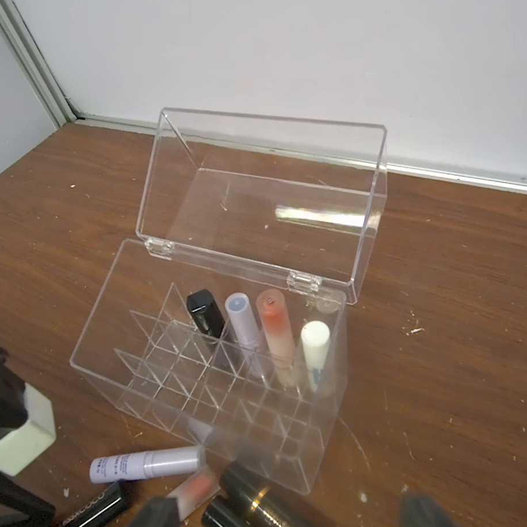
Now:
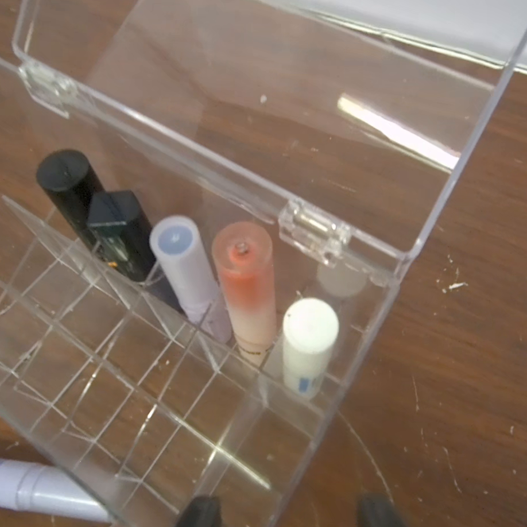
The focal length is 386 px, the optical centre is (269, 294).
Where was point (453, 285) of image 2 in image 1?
[414, 330]
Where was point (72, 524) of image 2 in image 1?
[172, 478]
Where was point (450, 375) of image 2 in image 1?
[409, 387]
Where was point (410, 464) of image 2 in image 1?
[380, 442]
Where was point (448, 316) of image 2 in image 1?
[409, 351]
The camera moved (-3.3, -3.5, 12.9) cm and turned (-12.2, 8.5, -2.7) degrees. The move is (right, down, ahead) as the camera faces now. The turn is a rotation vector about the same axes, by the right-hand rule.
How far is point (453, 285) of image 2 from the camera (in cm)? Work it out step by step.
Match in image 1: (414, 330)
Lens distortion: small
With the camera's turn undone = (414, 330) rotated by (12.2, -8.5, 2.7) degrees = (352, 253)
Shift in x = 352 - 453 = -101 px
Pixels from centre = 352 - 269 = 83 px
Depth = (focal length · move right - pixels from centre · move ahead) / shift = (386 · (-3.3) - 83 · 12.9) / (-101) = (-1273.8 - 1070.7) / (-101) = -2344.5 / (-101) = 23.2 cm
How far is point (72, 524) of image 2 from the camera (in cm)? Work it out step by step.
Match in image 1: (172, 478)
Lens distortion: small, but non-square pixels can throw off triangulation
Depth by eye ≈ 17.4 cm
